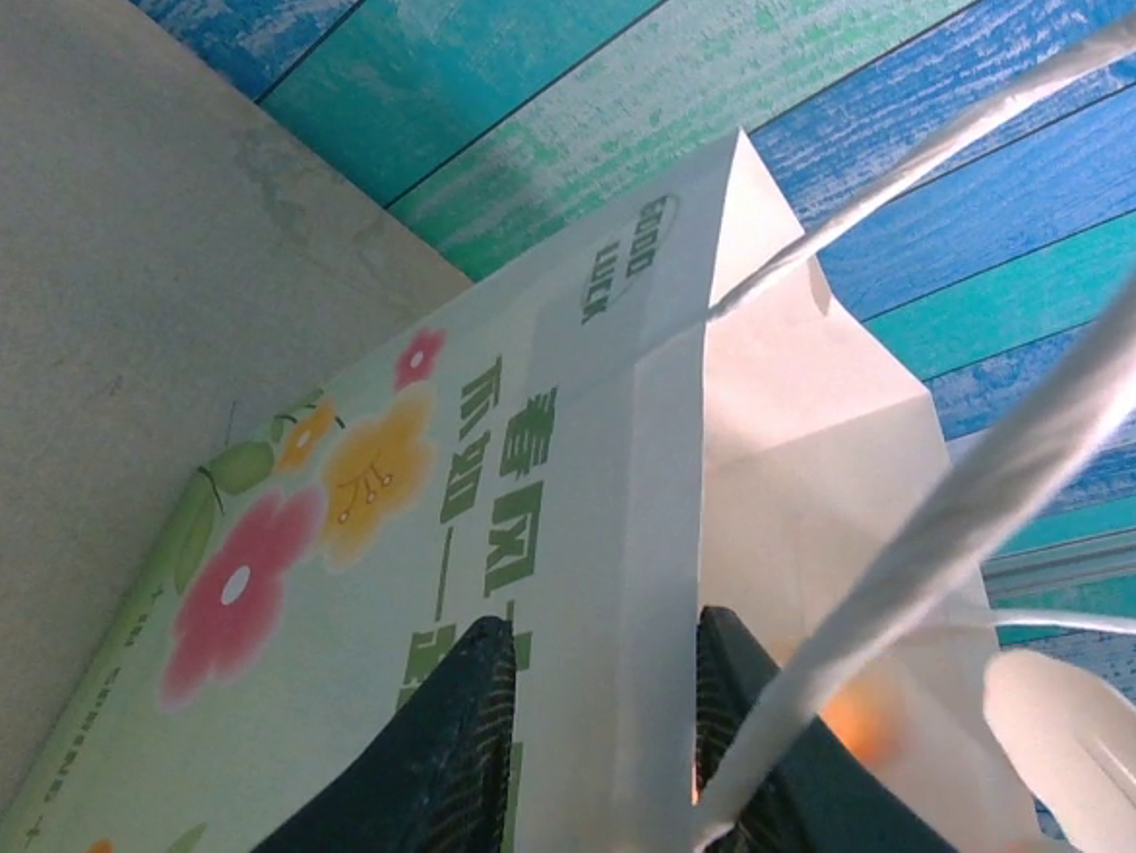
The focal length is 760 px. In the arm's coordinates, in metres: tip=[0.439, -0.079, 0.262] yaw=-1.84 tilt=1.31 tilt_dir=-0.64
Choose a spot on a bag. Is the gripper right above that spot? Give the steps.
Bag: at (532, 460)
Going straight down, the gripper lands: left of the picture
Offset right in the picture ≈ 0.016 m
Offset up in the picture ≈ 0.048 m
Picture right, in the arm's axes = (cos(yaw), sin(yaw)) = (cos(-1.84), sin(-1.84)) = (-0.266, -0.964)
Picture up, in the arm's axes = (-sin(yaw), cos(yaw)) = (0.964, -0.266)
Move = offset right × picture right + offset up × picture up = 0.016 × (-0.266, -0.964) + 0.048 × (0.964, -0.266) = (0.042, -0.028) m
New position = tip + move = (0.439, -0.079) + (0.042, -0.028) = (0.481, -0.107) m
Distance to move = √(0.042² + (-0.028)²) = 0.050 m
Lined up (within 0.02 m)? 0.050 ≥ 0.02, so no
